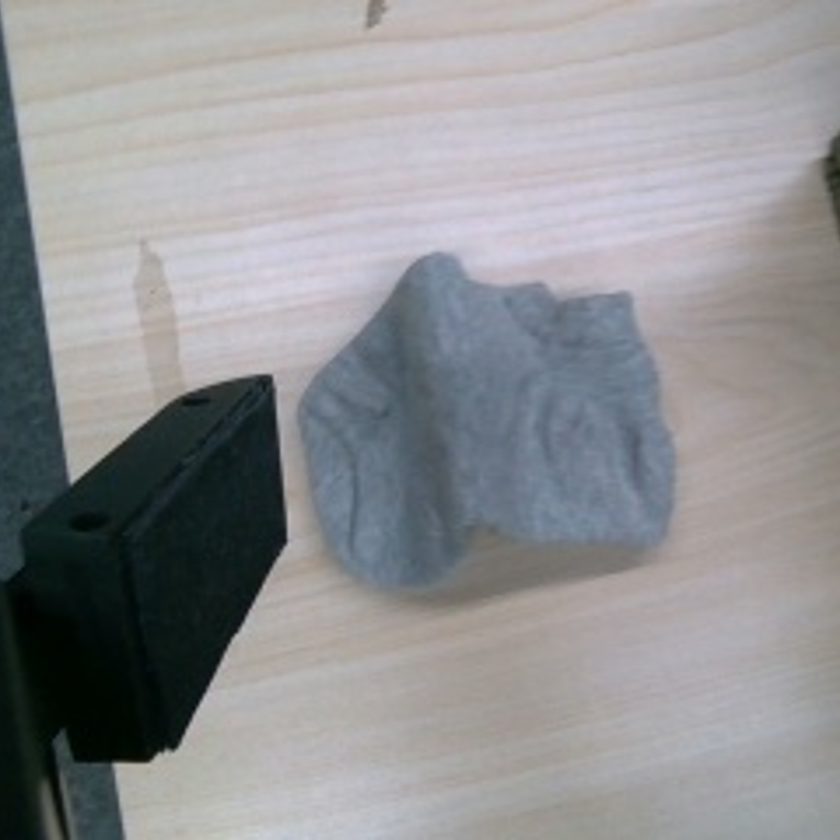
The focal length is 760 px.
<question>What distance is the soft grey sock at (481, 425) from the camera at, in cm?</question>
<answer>22 centimeters</answer>
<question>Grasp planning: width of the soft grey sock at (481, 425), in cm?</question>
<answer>10 centimeters</answer>
